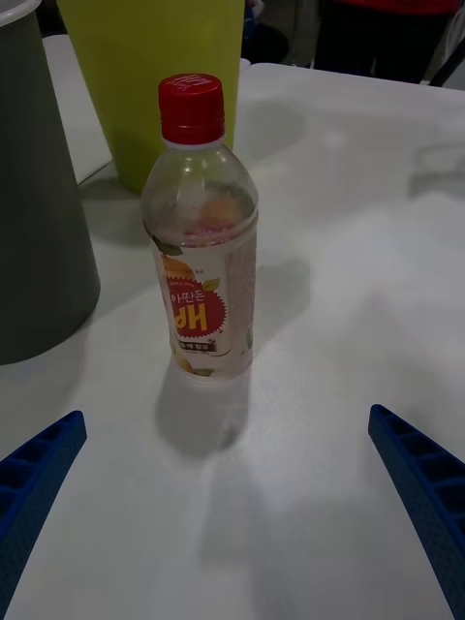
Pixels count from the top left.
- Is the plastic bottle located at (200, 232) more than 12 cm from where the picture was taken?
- Yes
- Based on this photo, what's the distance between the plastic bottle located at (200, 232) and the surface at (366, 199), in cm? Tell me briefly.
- 34.5 cm or so.
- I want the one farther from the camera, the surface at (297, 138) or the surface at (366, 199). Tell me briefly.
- The surface at (297, 138) is the more distant one.
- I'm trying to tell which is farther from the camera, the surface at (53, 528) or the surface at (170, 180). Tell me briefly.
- The surface at (53, 528) is the more distant one.
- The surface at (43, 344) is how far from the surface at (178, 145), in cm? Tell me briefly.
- 22.3 cm or so.
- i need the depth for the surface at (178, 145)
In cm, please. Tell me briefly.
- Looks like 18.2 cm.
